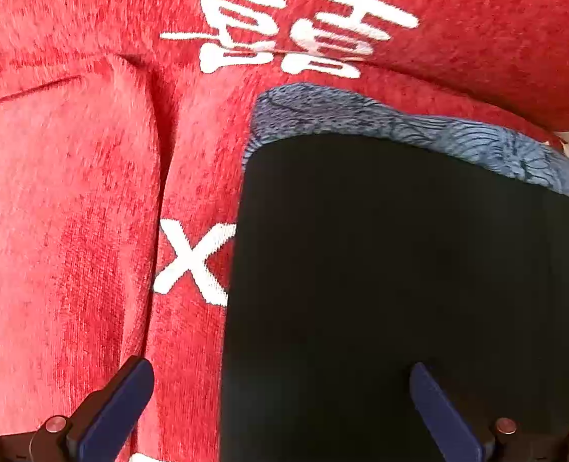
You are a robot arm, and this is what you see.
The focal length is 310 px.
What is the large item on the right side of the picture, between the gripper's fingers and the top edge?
Folded black fabric, possibly a garment
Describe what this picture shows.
A folded black fabric item with a blue-grey patterned edge lies on a red cloth with white lettering, with two gripper fingers visible at the bottom.
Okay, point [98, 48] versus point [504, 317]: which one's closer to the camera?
point [504, 317]
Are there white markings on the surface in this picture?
Yes, there are.
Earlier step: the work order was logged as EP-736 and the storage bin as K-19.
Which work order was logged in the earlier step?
EP-736
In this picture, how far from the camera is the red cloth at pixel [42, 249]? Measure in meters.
0.167
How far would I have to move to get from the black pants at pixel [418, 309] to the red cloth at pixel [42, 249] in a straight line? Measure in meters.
0.229
